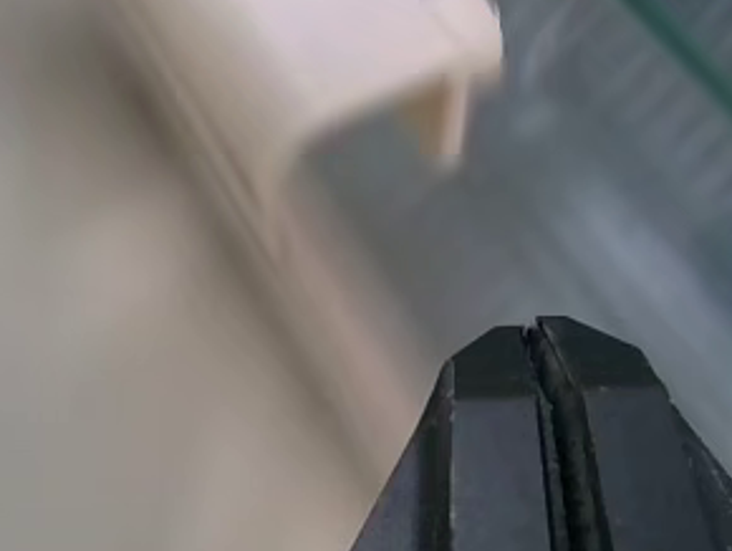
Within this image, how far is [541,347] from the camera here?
83 mm

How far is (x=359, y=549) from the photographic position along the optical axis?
0.226ft

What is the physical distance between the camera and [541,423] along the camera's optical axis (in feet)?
0.240

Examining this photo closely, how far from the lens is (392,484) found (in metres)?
0.073

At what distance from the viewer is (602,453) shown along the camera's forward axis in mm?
68

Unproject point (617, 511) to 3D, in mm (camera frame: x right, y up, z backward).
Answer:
(17, -16, -64)

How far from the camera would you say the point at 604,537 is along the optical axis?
6.3cm

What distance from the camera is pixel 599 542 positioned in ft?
0.207

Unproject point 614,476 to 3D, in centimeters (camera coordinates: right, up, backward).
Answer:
(1.7, -1.4, -6.6)

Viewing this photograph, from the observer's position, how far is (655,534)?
6.3cm

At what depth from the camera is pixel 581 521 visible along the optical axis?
0.214 ft

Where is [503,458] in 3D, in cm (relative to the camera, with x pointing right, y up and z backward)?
(1.0, -1.3, -7.0)
